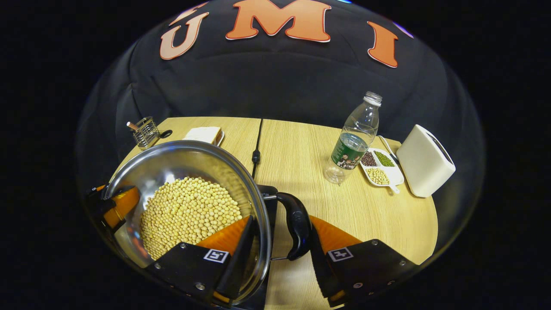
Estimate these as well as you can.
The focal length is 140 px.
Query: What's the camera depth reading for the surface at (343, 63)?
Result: Approx. 32.4 cm.
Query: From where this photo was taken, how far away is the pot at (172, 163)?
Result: Approx. 18.7 cm.
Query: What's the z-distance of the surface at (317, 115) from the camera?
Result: Approx. 50.2 cm.
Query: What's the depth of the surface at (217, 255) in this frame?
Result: Approx. 5.9 cm.
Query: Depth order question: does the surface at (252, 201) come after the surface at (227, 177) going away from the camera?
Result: No.
